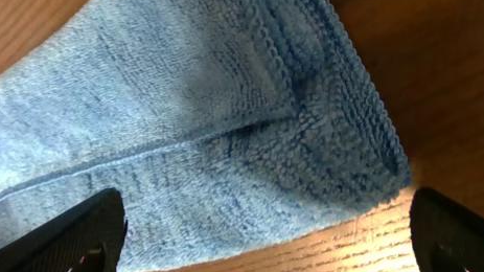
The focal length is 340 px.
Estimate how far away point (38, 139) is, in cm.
15.9
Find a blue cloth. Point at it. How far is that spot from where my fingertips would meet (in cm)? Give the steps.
Where the fingertips would meet: pixel (261, 216), depth ~ 9.5 cm
Blue cloth: pixel (194, 102), depth ~ 11.5 cm
Forward = object depth - fingertip depth = 11.5 - 9.5 = 2.0 cm
Right of the fingertips ~ -2.3 cm
Down from the fingertips ~ -3.1 cm
Total distance = sqrt(forward**2 + right**2 + down**2) = sqrt(2.0**2 + (-2.3)**2 + (-3.1)**2) = 4.3 cm
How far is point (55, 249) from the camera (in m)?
0.069
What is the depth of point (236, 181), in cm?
10.7
